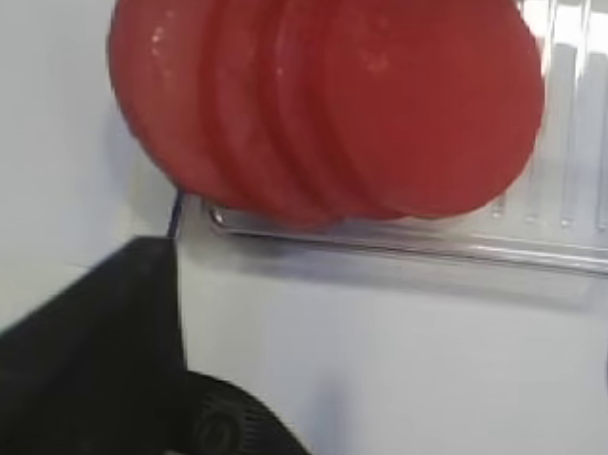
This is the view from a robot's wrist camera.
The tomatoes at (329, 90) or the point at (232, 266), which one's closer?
tomatoes at (329, 90)
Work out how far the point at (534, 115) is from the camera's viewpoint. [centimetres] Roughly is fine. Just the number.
28
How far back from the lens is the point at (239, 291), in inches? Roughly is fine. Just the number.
12
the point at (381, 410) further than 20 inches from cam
no
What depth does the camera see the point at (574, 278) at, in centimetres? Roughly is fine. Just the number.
29
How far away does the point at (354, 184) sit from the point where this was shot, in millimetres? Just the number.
259
